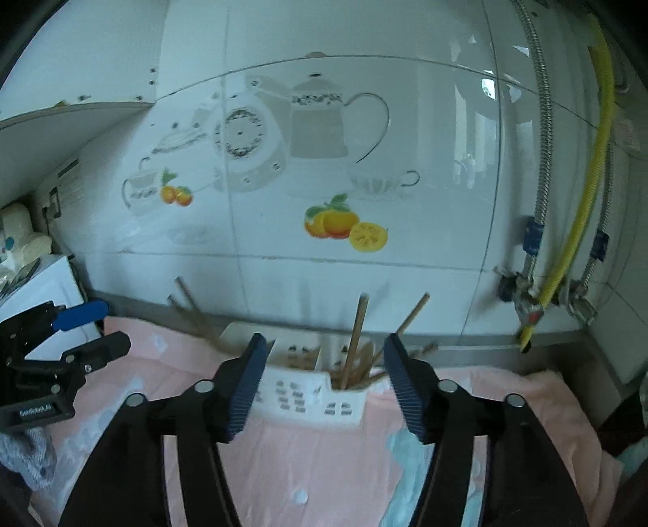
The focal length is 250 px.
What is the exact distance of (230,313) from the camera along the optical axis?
383mm

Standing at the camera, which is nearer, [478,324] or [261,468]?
[261,468]

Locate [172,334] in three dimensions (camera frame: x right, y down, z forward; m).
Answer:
(-0.276, 0.107, 0.388)

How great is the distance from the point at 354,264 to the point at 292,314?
122mm

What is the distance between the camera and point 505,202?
0.761 ft

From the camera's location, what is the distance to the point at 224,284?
357 millimetres

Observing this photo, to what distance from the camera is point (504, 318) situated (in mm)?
302

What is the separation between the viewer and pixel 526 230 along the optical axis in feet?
0.729

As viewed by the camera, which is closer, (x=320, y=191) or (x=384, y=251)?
(x=320, y=191)

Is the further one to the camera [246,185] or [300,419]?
[300,419]

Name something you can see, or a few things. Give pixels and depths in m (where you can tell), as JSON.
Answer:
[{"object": "holder", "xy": [308, 397], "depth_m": 0.280}, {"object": "white appliance", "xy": [37, 292]}]

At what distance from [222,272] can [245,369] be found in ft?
0.937

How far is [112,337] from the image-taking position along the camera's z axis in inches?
4.56

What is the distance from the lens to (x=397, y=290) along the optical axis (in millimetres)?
313

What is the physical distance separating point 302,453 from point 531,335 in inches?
15.64

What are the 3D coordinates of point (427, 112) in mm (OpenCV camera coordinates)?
(112, -174, 208)

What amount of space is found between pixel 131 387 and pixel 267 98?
1.768 feet

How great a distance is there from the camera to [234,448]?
28.1 centimetres
